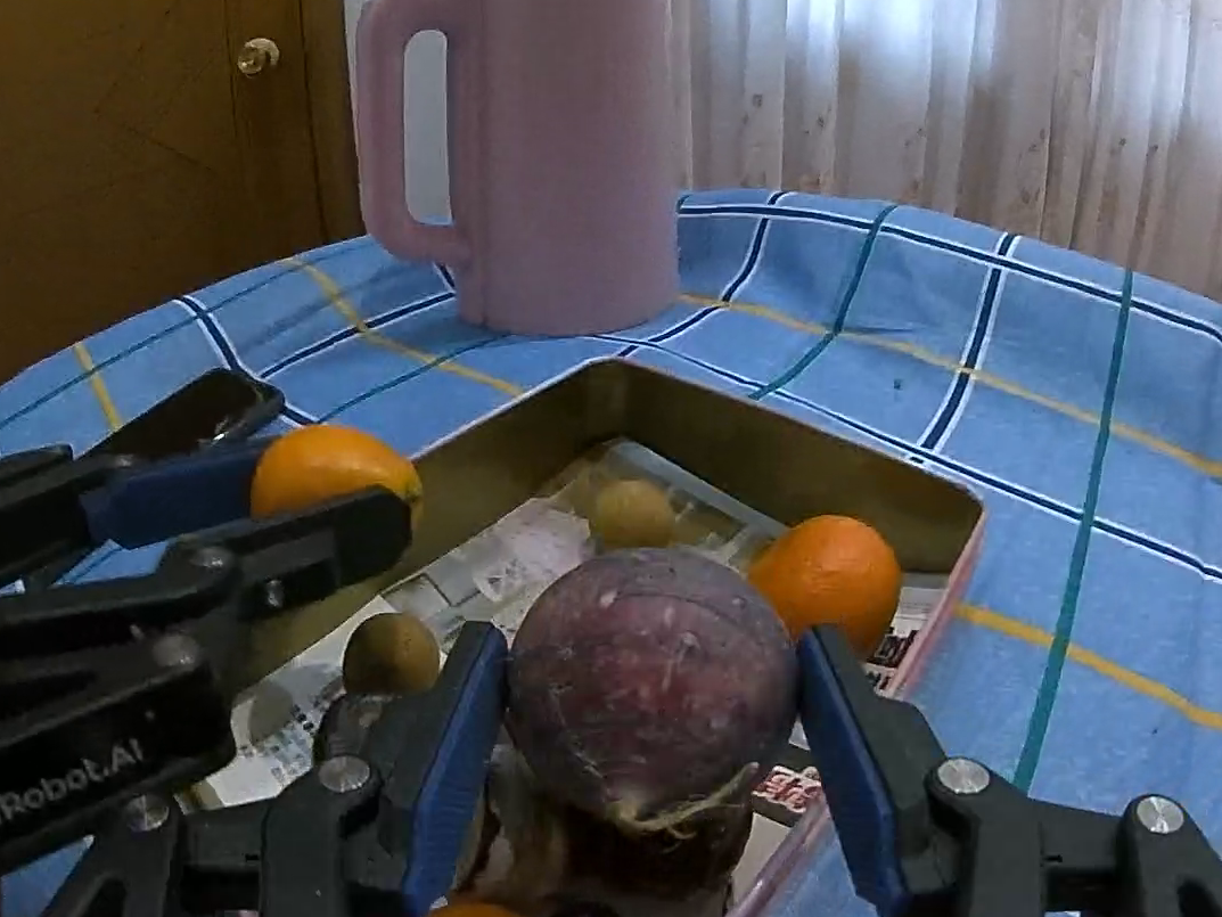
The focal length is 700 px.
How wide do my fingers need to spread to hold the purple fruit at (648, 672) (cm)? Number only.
4.5
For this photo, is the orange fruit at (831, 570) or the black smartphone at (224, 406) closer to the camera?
orange fruit
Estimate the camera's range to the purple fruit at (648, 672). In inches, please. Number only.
3.8
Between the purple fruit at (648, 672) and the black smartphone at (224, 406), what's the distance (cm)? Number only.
30.4
